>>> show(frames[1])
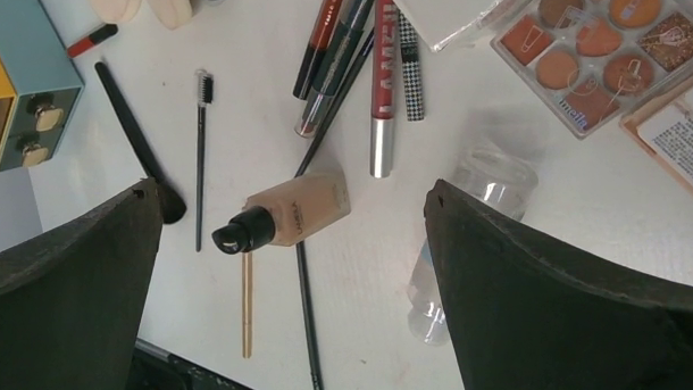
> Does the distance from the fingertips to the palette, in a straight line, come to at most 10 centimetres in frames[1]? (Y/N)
N.
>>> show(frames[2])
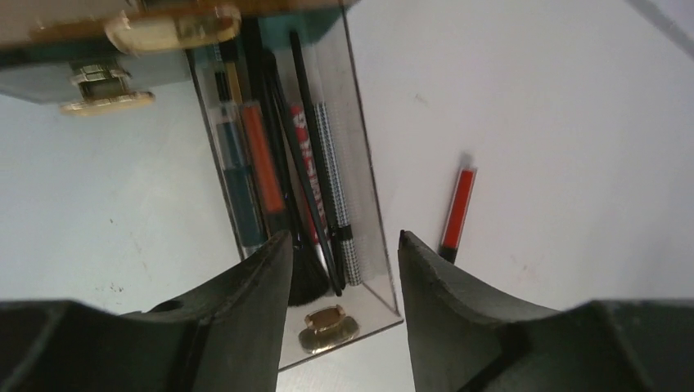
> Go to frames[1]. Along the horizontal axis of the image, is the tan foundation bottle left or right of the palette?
Left.
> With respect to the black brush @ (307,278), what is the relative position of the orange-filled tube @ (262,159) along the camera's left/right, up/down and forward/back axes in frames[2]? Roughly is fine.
Left 2 centimetres, up 8 centimetres, back 3 centimetres.
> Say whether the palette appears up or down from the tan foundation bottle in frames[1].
Up.
